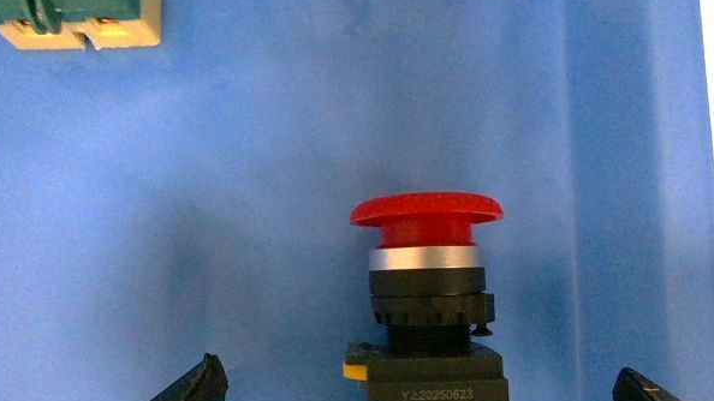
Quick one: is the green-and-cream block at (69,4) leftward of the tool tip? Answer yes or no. Yes.
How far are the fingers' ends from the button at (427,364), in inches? Something like 0.3 in.
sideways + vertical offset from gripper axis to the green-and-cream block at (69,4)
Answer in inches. Go 3.4 in left and 2.6 in up.
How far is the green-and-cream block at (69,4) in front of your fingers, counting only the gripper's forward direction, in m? 0.063 m ahead.
